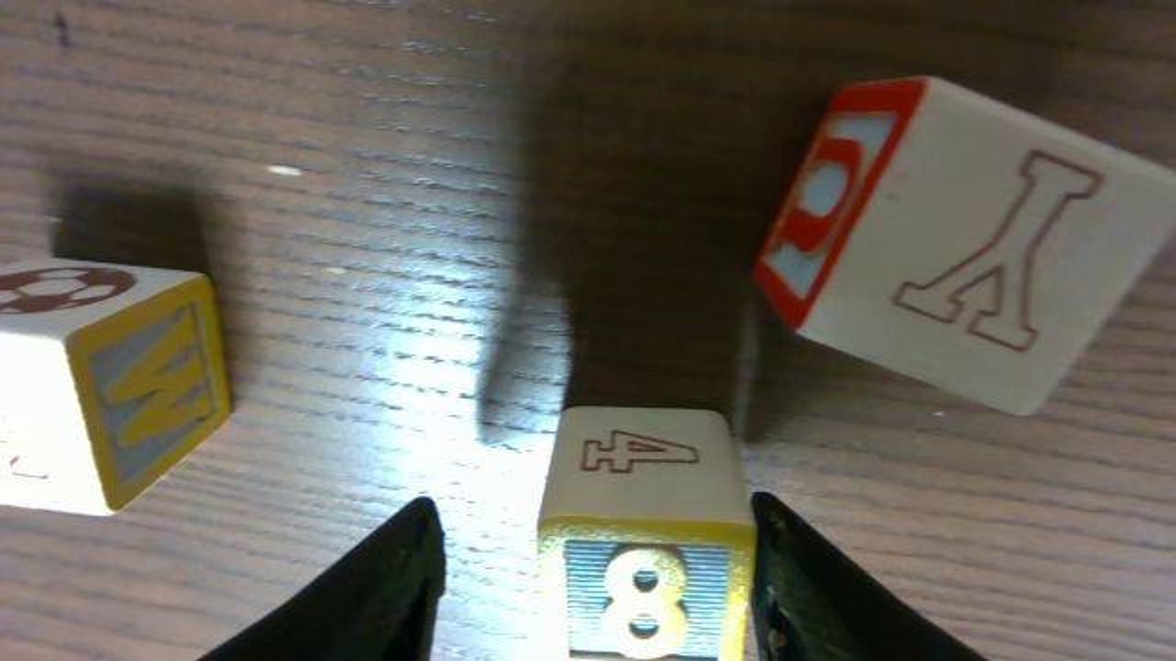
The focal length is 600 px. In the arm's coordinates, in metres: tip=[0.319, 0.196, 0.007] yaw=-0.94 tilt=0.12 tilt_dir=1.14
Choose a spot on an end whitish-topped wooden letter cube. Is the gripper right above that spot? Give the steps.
End whitish-topped wooden letter cube: at (647, 526)
Spot straight below the gripper: (581, 546)
Offset right in the image: about 0.010 m
Offset up in the image: about 0.015 m
Image right, in the arm's axes = (cos(yaw), sin(yaw)) = (cos(-0.94), sin(-0.94)) = (0.590, -0.808)
Image up, in the arm's axes = (-sin(yaw), cos(yaw)) = (0.808, 0.590)
Move = offset right * image right + offset up * image up = 0.010 * (0.590, -0.808) + 0.015 * (0.808, 0.590) = (0.018, 0.001) m
Goal = tip + move = (0.319, 0.196) + (0.018, 0.001) = (0.337, 0.197) m
Distance to move = sqrt(0.018^2 + 0.001^2) = 0.018 m
Lined up (within 0.02 m)? 0.018 < 0.02, so yes
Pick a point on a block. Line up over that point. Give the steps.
Block: at (113, 377)
Spot straight below the gripper: (581, 546)
Offset right in the image: about -0.068 m
Offset up in the image: about 0.030 m
Image right, in the arm's axes = (cos(yaw), sin(yaw)) = (cos(-0.94), sin(-0.94)) = (0.590, -0.808)
Image up, in the arm's axes = (-sin(yaw), cos(yaw)) = (0.808, 0.590)
Move = offset right * image right + offset up * image up = -0.068 * (0.590, -0.808) + 0.030 * (0.808, 0.590) = (-0.016, 0.073) m
Goal = tip + move = (0.319, 0.196) + (-0.016, 0.073) = (0.303, 0.269) m
Distance to move = sqrt((-0.016)^2 + 0.073^2) = 0.075 m
Already lined up (within 0.02 m)? 0.075 >= 0.02, so no
